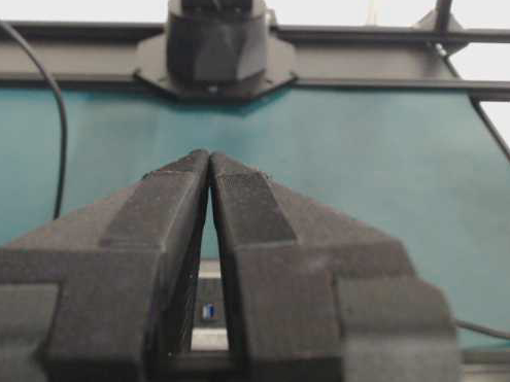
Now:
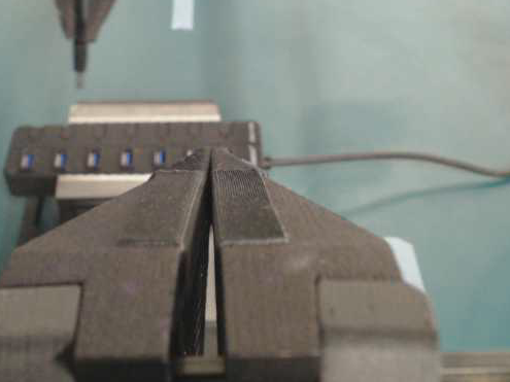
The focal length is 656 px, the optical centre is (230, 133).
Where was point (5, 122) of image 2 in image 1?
hidden
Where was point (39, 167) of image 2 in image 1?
hidden
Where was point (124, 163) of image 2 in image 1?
hidden
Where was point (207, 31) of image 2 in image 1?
hidden
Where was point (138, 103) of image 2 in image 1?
hidden
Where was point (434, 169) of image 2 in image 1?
hidden
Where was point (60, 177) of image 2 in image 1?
hidden
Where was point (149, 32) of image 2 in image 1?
hidden
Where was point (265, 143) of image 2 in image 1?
hidden
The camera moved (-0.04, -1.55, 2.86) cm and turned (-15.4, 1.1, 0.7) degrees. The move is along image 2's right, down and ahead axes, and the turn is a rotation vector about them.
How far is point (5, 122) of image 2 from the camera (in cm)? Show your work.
In image 1: hidden, so can't triangulate
Depth ≈ 52.6 cm
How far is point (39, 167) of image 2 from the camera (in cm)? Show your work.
In image 1: hidden, so can't triangulate
Depth ≈ 42.4 cm
